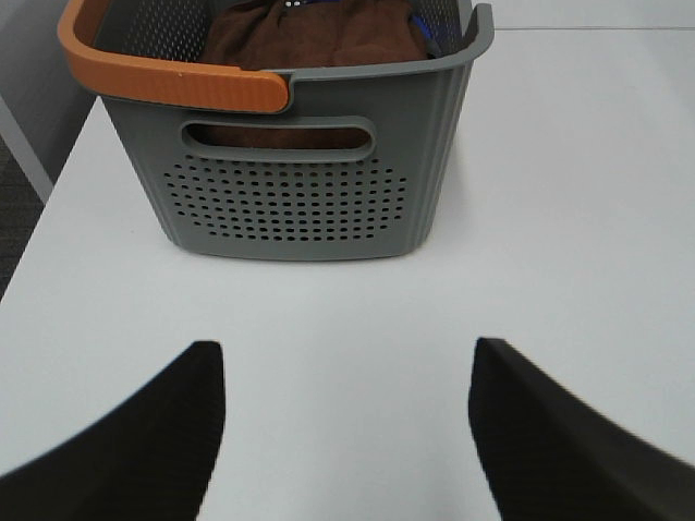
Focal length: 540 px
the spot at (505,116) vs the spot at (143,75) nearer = spot at (143,75)
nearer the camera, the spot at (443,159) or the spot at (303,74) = spot at (303,74)
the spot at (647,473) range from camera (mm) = 71
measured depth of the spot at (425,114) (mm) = 325
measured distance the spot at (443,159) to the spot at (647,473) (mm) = 318
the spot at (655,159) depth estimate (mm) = 532
